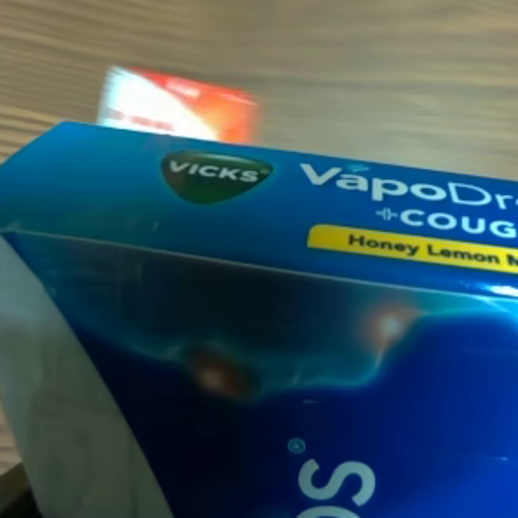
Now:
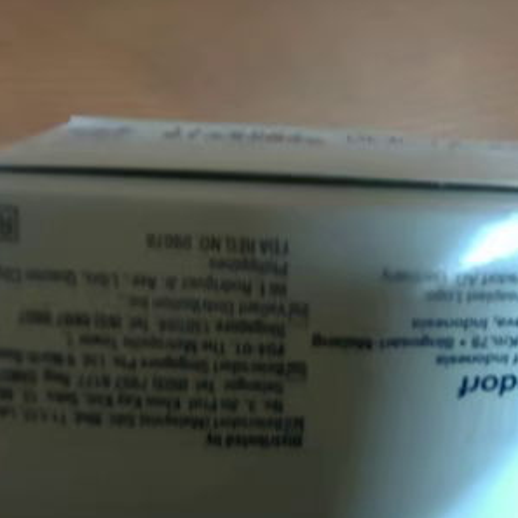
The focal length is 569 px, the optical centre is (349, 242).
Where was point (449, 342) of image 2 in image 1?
out of view
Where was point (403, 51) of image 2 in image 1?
out of view
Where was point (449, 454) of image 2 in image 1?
out of view
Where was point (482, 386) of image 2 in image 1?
out of view
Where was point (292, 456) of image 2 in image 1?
out of view
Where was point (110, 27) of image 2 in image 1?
out of view
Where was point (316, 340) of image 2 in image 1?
out of view
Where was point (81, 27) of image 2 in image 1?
out of view
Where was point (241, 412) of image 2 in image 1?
out of view
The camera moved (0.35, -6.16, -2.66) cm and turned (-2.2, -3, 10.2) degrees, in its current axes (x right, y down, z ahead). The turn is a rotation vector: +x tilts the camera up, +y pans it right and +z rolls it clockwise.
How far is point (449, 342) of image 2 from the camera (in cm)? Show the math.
In image 1: out of view, so can't triangulate
Depth ~ 5.5 cm
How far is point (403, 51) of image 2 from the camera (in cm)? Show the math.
In image 1: out of view, so can't triangulate
Depth ~ 37.9 cm
